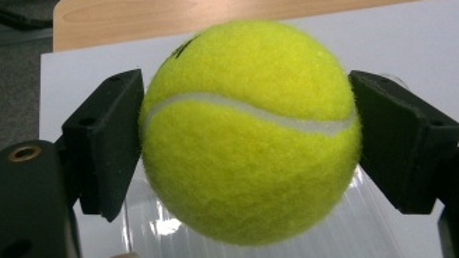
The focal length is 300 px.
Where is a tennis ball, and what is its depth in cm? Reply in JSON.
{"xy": [248, 121], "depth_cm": 7.6}
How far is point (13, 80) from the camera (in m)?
1.028
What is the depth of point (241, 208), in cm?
8.0
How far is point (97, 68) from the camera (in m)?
0.256
